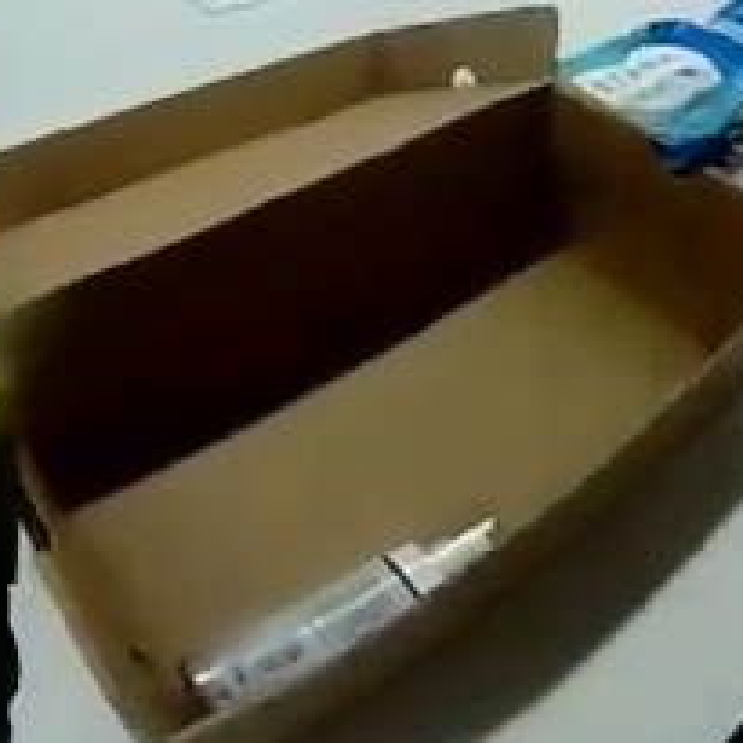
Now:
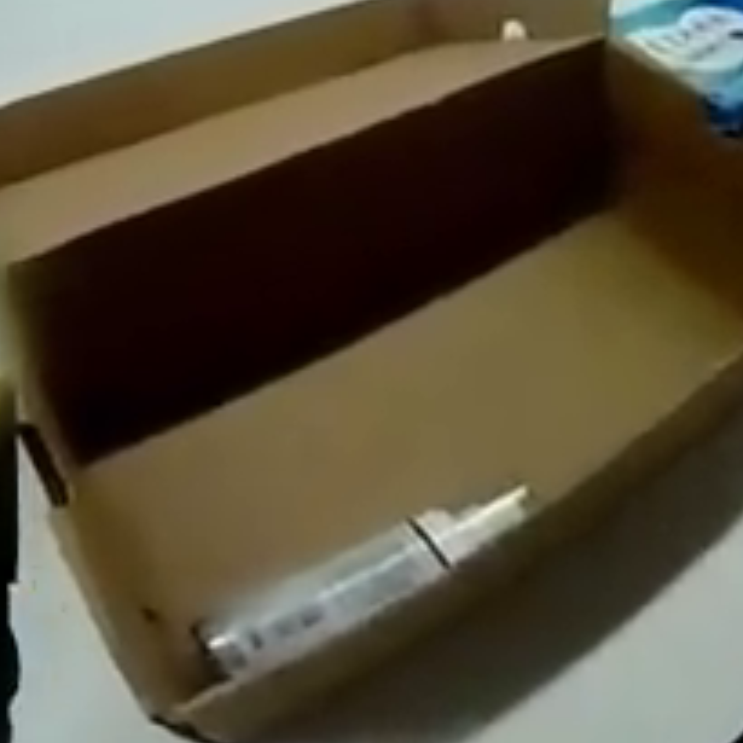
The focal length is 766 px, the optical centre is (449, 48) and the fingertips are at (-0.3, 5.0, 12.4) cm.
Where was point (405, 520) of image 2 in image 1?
[378, 555]
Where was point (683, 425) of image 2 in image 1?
[644, 451]
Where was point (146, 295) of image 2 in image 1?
[119, 346]
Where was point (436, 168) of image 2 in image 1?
[389, 216]
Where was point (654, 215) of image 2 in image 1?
[608, 252]
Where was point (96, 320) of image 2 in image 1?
[71, 373]
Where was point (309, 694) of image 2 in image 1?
[295, 725]
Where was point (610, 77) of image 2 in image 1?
[557, 122]
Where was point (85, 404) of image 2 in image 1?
[64, 455]
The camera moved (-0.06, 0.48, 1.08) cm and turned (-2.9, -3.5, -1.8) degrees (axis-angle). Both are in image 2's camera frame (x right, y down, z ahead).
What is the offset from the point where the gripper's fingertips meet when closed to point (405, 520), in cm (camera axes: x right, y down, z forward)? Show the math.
Match in image 1: (378, 555)
Lens distortion: too large to triangulate
Depth ≈ 23.6 cm
Right of the camera ≈ -1.6 cm
Down from the camera ≈ 16.9 cm
From the fingertips = (right, down, depth) − fingertips = (-1.6, 16.9, 23.6) − (-0.3, 5.0, 12.4) = (-1.3, 11.9, 11.2) cm
If I closed now, would that point be between the fingertips? no
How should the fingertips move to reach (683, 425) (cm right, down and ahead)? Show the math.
Match in image 1: (644, 451)
Lens distortion: too large to triangulate
Depth ≈ 22.0 cm
Right of the camera ≈ 7.6 cm
Down from the camera ≈ 12.3 cm
From the fingertips = (right, down, depth) − fingertips = (7.6, 12.3, 22.0) − (-0.3, 5.0, 12.4) = (7.9, 7.3, 9.6) cm
If I closed now, would that point be between the fingertips? no
